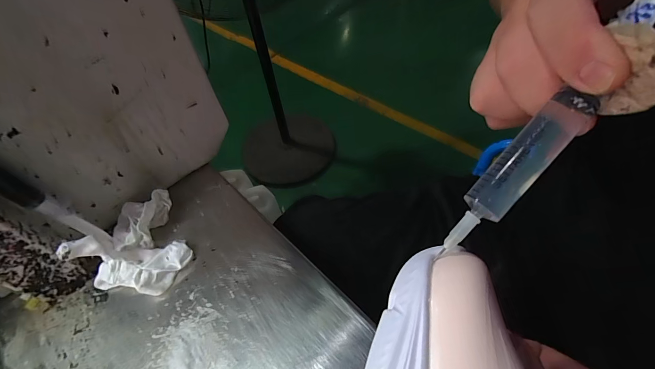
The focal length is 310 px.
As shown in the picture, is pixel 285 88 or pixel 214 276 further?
pixel 285 88

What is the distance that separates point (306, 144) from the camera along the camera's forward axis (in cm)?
135.6

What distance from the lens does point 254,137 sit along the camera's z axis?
50.55 inches

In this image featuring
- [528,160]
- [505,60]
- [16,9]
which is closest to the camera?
[528,160]

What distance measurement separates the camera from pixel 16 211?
0.251 metres

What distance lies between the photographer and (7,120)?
0.748 feet

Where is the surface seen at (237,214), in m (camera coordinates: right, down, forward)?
(-0.094, 0.031, 0.325)

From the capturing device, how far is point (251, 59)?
1665 millimetres

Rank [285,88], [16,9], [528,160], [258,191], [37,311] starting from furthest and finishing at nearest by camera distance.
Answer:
1. [285,88]
2. [258,191]
3. [37,311]
4. [16,9]
5. [528,160]

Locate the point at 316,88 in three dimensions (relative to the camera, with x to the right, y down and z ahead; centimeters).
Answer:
(-5.7, -51.8, 168.4)

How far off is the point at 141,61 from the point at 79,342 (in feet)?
0.801

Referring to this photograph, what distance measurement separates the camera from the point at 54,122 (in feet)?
0.817

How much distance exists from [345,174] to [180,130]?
1.023 metres

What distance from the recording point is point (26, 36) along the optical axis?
0.694ft

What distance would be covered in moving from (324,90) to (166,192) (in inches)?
56.52

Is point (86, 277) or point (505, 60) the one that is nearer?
point (505, 60)

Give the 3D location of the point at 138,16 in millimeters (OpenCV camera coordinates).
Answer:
(-152, -135, 251)

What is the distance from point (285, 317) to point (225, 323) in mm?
50

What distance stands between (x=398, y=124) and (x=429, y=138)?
0.177 metres

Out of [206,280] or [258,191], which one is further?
[258,191]

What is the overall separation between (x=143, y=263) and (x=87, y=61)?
173 mm

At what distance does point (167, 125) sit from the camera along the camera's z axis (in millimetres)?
318

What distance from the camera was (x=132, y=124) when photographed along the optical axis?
0.292 metres
